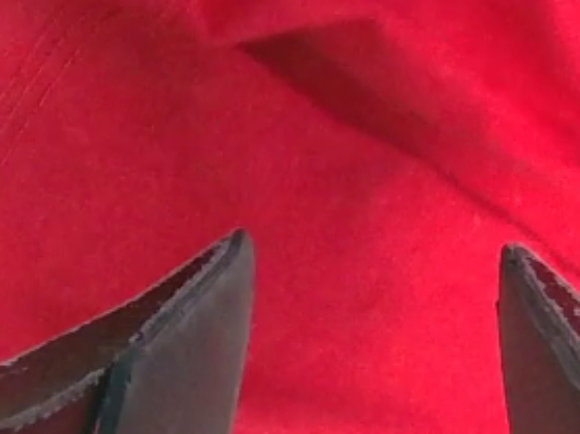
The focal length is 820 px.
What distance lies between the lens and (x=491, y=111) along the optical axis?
0.199 m

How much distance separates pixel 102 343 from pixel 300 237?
0.369ft

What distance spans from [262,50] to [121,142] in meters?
0.036

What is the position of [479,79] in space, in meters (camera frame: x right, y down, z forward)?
(0.047, -0.034, 0.198)

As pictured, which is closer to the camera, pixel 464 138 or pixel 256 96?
pixel 256 96

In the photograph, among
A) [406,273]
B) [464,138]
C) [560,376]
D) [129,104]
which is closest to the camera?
[560,376]

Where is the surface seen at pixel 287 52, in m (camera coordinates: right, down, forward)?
(0.000, -0.036, 0.180)

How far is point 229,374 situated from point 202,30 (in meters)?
0.071

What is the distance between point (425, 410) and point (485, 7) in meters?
0.128

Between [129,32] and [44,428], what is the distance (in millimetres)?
111

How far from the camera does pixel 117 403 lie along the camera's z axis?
86 millimetres

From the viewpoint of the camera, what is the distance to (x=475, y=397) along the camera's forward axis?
260 mm

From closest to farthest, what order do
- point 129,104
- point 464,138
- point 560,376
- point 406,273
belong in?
point 560,376 → point 129,104 → point 464,138 → point 406,273

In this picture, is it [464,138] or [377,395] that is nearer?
[464,138]

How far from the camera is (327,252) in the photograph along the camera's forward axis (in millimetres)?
213

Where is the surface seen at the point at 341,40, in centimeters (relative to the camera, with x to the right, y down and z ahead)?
(1.2, -3.9, 17.8)

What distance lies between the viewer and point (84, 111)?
172 millimetres

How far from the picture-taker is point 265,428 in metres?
0.233

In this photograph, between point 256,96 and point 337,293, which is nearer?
point 256,96

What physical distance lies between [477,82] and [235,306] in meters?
0.094

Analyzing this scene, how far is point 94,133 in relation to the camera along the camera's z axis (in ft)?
0.574

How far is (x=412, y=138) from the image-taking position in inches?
7.97

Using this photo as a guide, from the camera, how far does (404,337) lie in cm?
23.7
